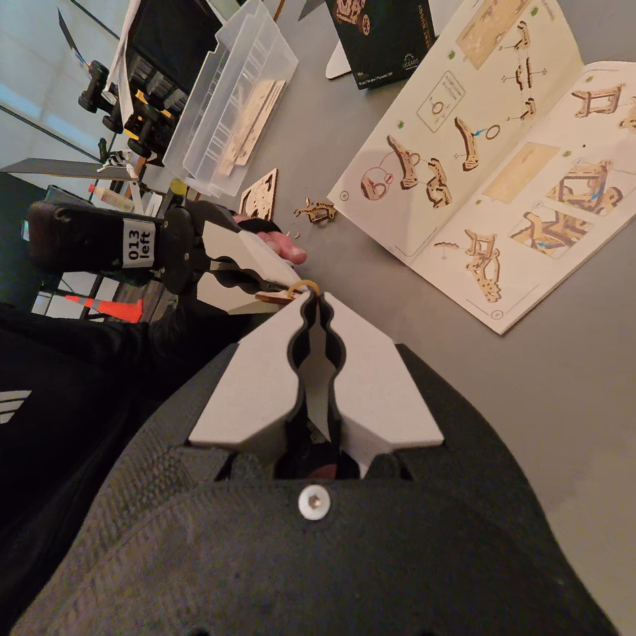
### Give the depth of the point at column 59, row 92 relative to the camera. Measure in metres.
about 3.451 m

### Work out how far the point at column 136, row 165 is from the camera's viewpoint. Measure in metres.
about 1.569 m

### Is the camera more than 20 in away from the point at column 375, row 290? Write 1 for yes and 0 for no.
0

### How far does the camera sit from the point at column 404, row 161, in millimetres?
about 186 mm

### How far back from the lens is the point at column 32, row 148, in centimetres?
about 349.3 cm

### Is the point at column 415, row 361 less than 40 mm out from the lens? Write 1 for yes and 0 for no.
0

